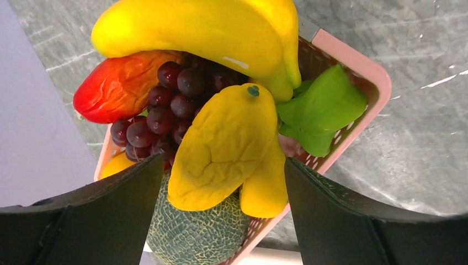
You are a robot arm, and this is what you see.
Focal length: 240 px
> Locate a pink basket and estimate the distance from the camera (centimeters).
(358, 74), 16.0 cm
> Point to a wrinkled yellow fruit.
(226, 143)
